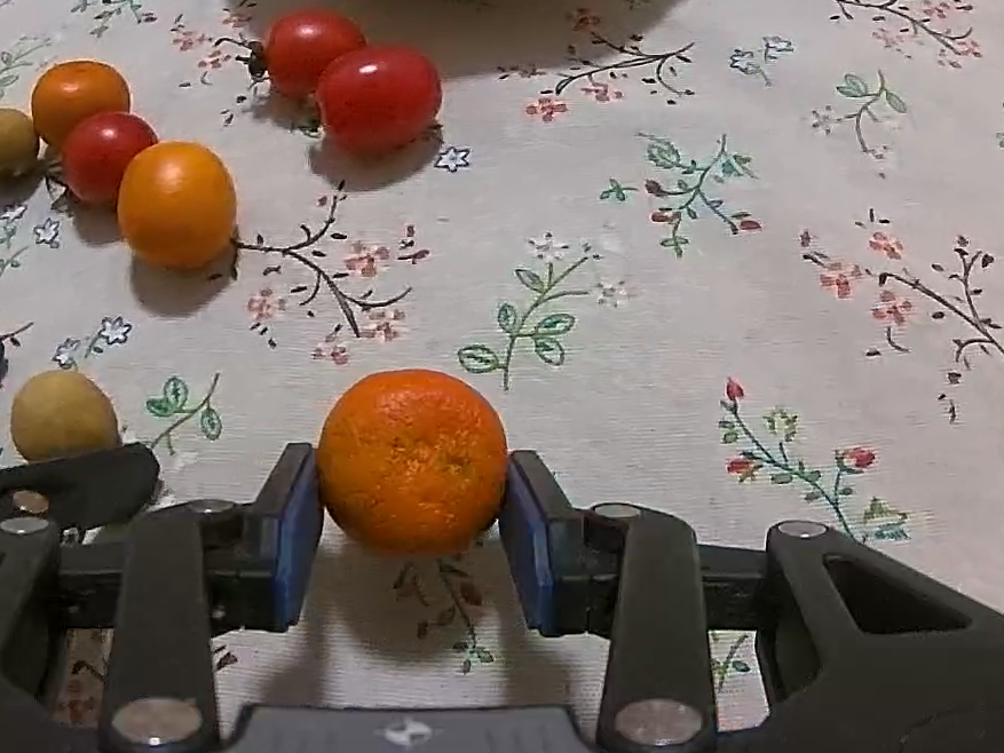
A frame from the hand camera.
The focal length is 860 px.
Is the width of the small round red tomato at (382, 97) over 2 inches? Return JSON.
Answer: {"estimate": false}
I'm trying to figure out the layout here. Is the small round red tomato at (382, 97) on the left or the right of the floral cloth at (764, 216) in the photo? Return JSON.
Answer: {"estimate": "left"}
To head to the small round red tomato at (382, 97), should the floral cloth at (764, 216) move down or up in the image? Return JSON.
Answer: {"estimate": "up"}
